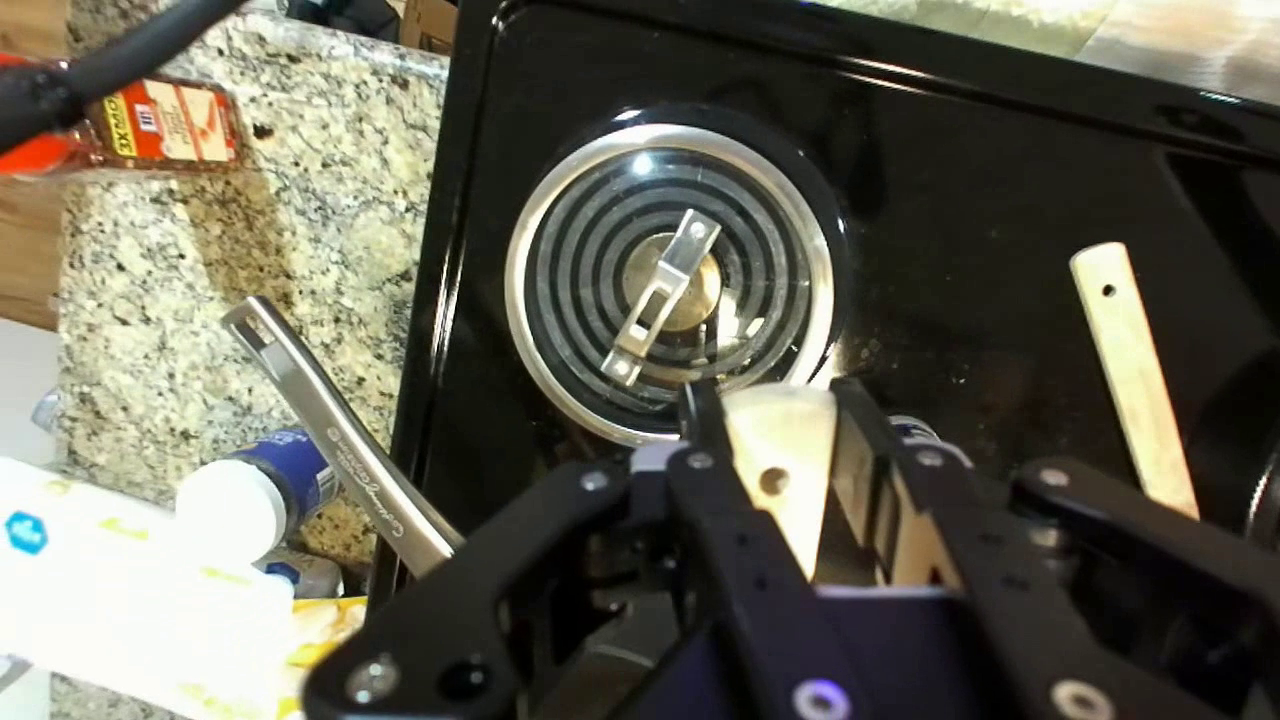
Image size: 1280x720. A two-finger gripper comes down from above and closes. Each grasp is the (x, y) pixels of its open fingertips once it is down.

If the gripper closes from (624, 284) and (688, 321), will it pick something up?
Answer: Yes

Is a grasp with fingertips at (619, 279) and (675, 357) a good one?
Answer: Yes

